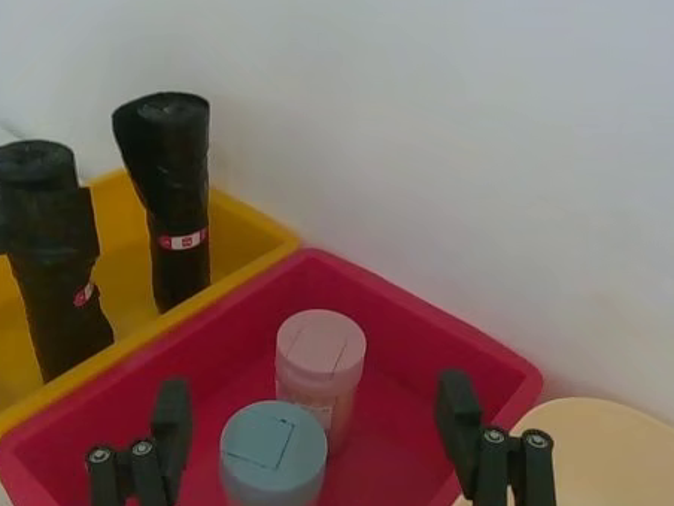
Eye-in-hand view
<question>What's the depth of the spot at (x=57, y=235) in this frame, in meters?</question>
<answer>Roughly 0.300 m from the viewpoint.</answer>
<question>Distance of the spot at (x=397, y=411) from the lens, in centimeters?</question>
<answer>Depth: 38.6 cm.</answer>
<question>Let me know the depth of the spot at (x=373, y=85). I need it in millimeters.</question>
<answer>344 mm or so.</answer>
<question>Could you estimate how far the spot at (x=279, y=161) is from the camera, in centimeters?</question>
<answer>Approximately 41.6 cm.</answer>
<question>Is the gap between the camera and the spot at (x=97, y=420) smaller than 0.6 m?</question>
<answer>Yes</answer>
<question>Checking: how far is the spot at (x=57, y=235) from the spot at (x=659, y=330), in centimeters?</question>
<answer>31.0 cm or so.</answer>
